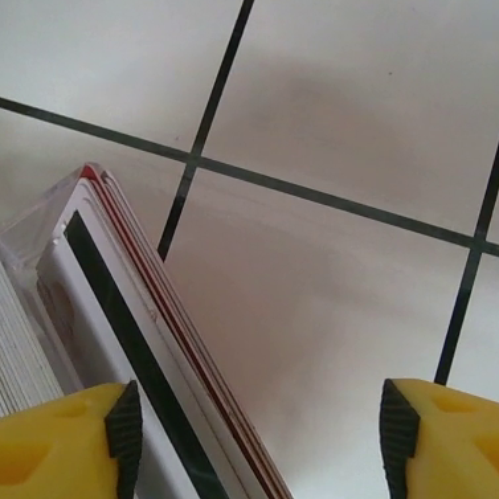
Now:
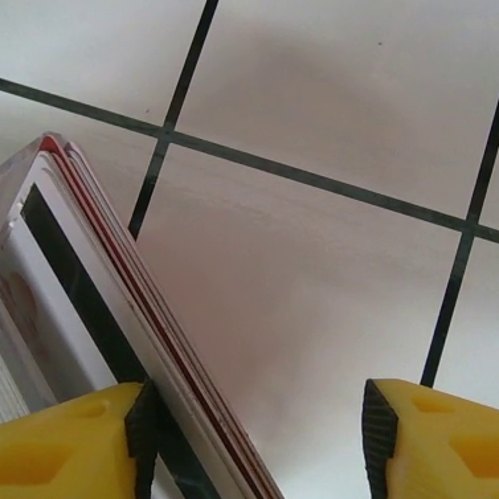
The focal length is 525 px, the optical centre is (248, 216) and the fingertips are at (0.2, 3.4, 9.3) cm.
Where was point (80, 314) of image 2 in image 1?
[110, 321]
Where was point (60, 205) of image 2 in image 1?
[96, 227]
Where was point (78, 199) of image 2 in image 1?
[113, 221]
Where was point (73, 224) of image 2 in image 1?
[107, 243]
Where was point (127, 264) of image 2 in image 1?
[154, 278]
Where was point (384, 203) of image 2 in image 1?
[396, 221]
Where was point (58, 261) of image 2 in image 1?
[94, 275]
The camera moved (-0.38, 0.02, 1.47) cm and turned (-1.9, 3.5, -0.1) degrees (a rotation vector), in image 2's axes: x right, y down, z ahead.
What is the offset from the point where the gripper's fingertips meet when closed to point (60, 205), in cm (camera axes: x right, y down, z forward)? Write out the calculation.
In image 1: (96, 227)
Lens distortion: small
With the camera's turn undone = (96, 227) rotated by (1.9, -3.5, 0.1) degrees = (61, 209)
Disparity in y = 209 − 205 = 4 px, too small to triangulate
Estimated depth ≈ 8.8 cm
Right of the camera = (x − centre x) × depth ÷ focal length = (60 − 248) × 8.8 ÷ 525 = -3.2 cm
Down from the camera = (y − centre y) × depth ÷ focal length = (205 − 216) × 8.8 ÷ 525 = -0.2 cm
From the fingertips = (right, down, depth) − fingertips = (-3.2, -0.2, 8.8) − (0.2, 3.4, 9.3) = (-3.4, -3.6, -0.5) cm
Is that point where the fingertips would close? no
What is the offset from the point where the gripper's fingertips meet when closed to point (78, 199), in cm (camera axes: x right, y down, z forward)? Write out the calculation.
In image 1: (113, 221)
Lens distortion: small
With the camera's turn undone = (113, 221) rotated by (1.9, -3.5, 0.1) degrees = (78, 203)
Disparity in y = 203 − 199 = 4 px, too small to triangulate
Estimated depth ≈ 8.7 cm
Right of the camera = (x − centre x) × depth ÷ focal length = (78 − 248) × 8.7 ÷ 525 = -2.8 cm
Down from the camera = (y − centre y) × depth ÷ focal length = (199 − 216) × 8.7 ÷ 525 = -0.3 cm
From the fingertips = (right, down, depth) − fingertips = (-2.8, -0.3, 8.7) − (0.2, 3.4, 9.3) = (-3.0, -3.7, -0.6) cm
Is that point where the fingertips would close? no
